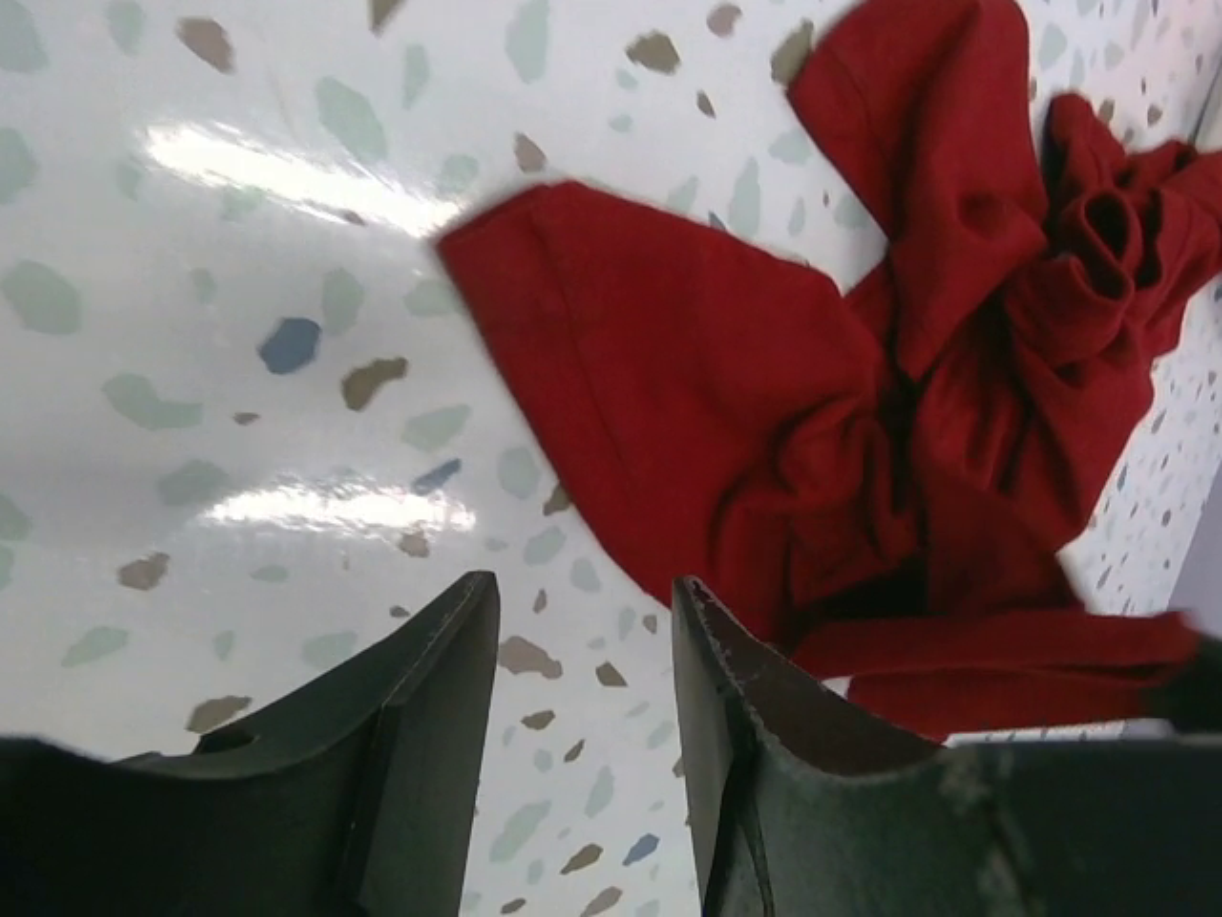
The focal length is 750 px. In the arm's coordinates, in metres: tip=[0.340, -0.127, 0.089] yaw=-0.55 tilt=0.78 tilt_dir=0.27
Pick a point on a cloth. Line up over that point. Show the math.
Cloth: pixel (871, 463)
Going straight down, the gripper lands at: (432, 478)
Offset right in the image ≈ 0.163 m
Offset up in the image ≈ -0.015 m, ignoring height (the point only appears above the landing spot because of the viewpoint)
Image right, in the arm's axes = (cos(yaw), sin(yaw)) = (cos(-0.55), sin(-0.55)) = (0.853, -0.523)
Image up, in the arm's axes = (-sin(yaw), cos(yaw)) = (0.523, 0.853)
Move = offset right × image right + offset up × image up = 0.163 × (0.853, -0.523) + (-0.015) × (0.523, 0.853) = (0.131, -0.098) m
New position = tip + move = (0.340, -0.127) + (0.131, -0.098) = (0.471, -0.225) m
Distance to move = √(0.131² + (-0.098)²) = 0.164 m
Already lined up (within 0.02 m)? 0.164 ≥ 0.02, so no
